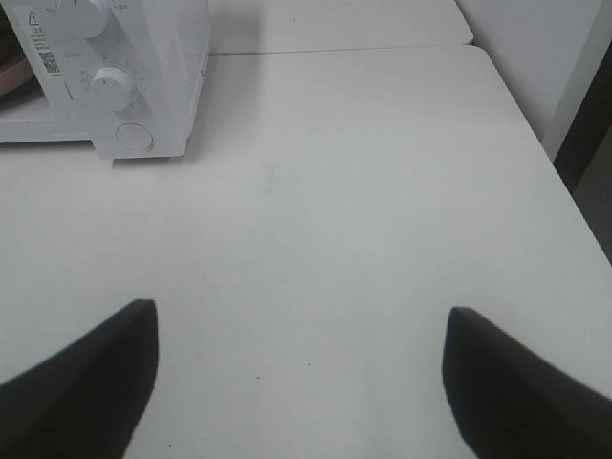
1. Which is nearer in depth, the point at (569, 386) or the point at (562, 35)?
point at (569, 386)
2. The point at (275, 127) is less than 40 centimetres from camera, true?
no
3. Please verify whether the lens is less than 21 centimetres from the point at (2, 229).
no
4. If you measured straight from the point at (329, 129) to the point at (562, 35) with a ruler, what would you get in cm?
27.9
